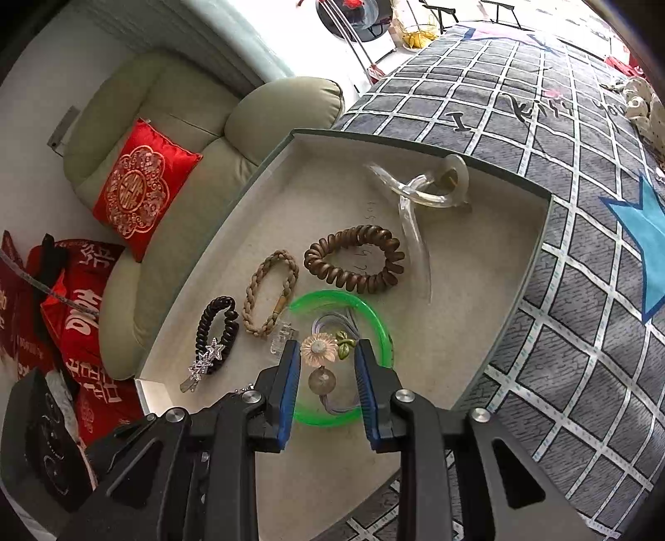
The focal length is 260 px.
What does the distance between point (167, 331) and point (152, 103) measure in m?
0.960

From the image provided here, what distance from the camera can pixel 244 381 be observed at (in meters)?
0.165

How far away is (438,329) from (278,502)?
0.493 feet

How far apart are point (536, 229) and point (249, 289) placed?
190 millimetres

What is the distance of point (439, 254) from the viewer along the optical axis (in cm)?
13.2

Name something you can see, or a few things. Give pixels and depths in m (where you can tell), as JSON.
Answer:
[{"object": "green bangle", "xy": [376, 323]}, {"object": "round bead", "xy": [321, 380], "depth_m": 0.132}, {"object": "grey checked cloth", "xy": [582, 291]}, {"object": "pink flower ornament", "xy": [317, 349], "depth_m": 0.123}, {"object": "tray", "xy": [533, 248]}]

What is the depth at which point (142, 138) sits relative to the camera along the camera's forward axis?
60.1 cm

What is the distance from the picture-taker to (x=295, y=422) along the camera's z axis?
5.45 inches

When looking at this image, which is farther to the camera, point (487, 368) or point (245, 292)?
point (245, 292)

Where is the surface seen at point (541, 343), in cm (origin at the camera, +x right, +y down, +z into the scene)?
(10.9, 3.0, 9.2)

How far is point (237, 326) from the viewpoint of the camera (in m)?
0.181

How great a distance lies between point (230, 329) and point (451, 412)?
155 mm

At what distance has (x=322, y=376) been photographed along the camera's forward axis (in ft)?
0.437

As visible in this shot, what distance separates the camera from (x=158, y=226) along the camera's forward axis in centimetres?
63.7

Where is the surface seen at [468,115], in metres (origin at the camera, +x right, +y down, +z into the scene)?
(0.122, -0.144, 0.156)

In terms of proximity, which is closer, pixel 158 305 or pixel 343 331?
pixel 343 331

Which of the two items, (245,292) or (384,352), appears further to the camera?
(245,292)

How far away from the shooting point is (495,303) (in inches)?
4.27
